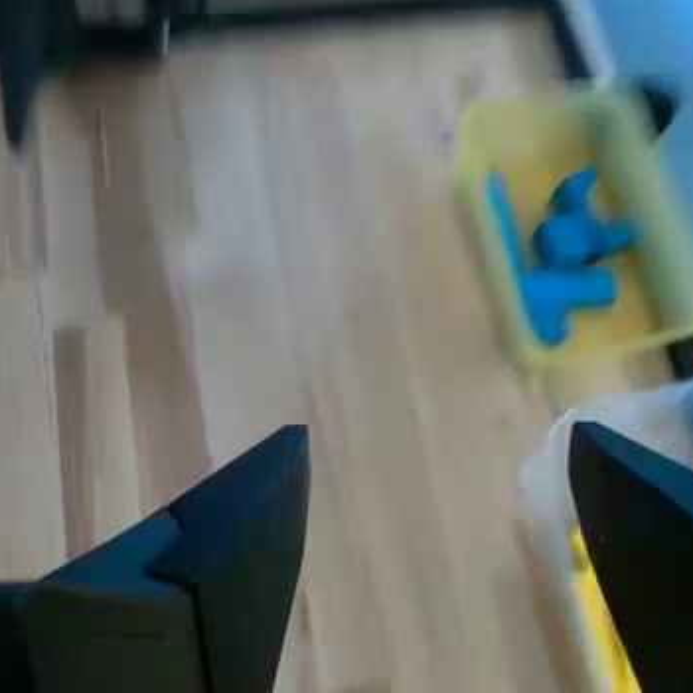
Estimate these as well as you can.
**Question:** to reach the yellow bin at (530, 139) the gripper should move how much each direction in its frame
Measure in meters.
**Answer:** right by 0.10 m, up by 0.03 m and forward by 0.42 m

